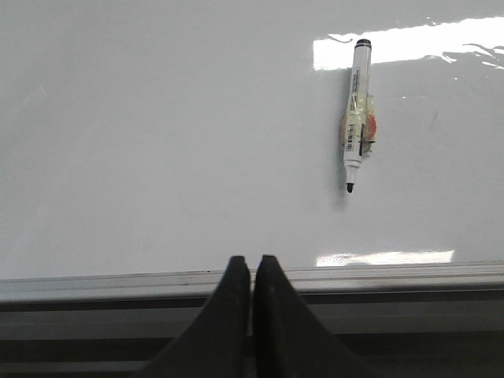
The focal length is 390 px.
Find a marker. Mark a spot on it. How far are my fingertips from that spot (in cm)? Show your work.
Where the fingertips would meet: at (251, 283), depth ≈ 11.6 cm
Marker: at (359, 84), depth ≈ 34.0 cm
Forward = object depth − fingertip depth = 34.0 − 11.6 = 22.4 cm
Right of the fingertips ≈ 9.4 cm
Down from the fingertips ≈ -11.0 cm
Total distance = √(forward² + right² + down²) = √(22.4² + 9.4² + (-11.0)²) = 26.7 cm
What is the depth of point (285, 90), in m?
0.368
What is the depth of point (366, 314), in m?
0.326
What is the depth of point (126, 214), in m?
0.345
